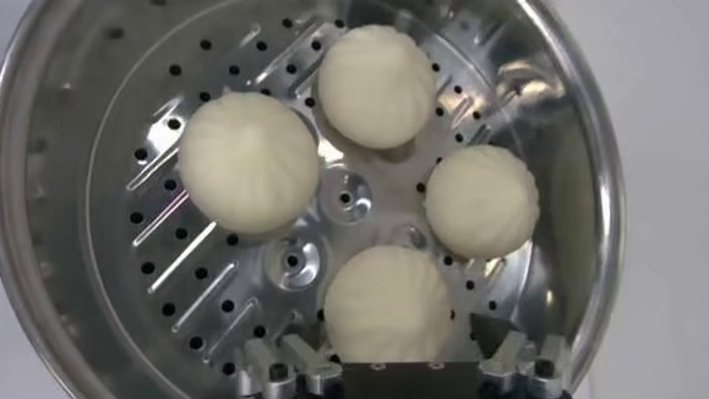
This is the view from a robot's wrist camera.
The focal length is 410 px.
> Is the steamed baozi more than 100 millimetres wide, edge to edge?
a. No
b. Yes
a
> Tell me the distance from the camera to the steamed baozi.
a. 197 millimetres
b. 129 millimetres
a
